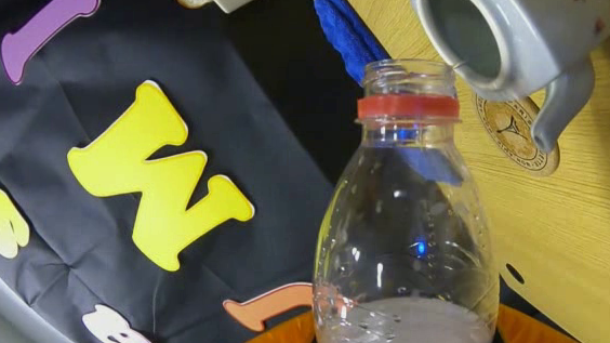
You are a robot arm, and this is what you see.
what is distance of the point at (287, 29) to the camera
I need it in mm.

569 mm

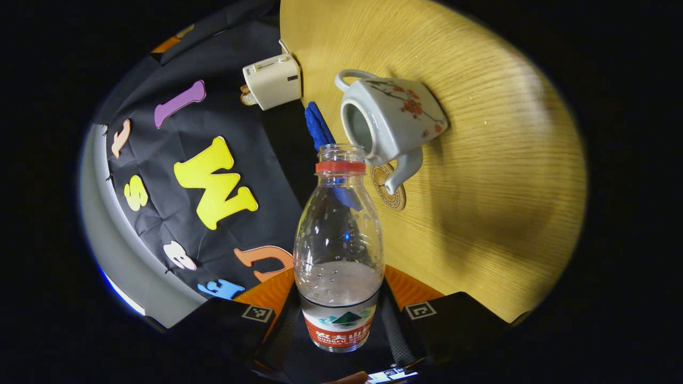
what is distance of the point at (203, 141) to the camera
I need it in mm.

471 mm

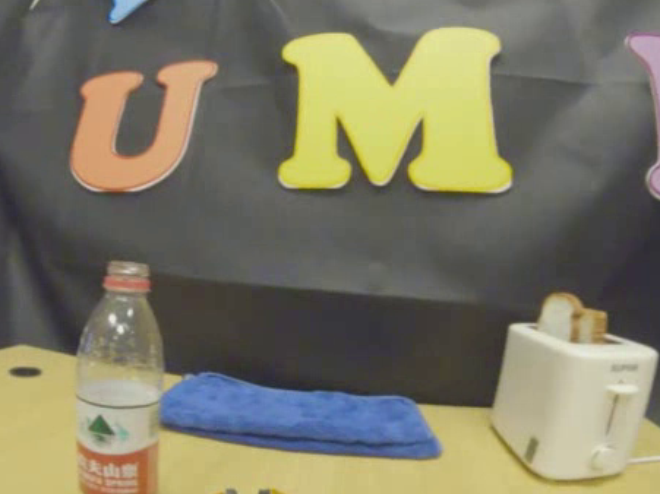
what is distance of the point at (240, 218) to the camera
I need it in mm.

772 mm

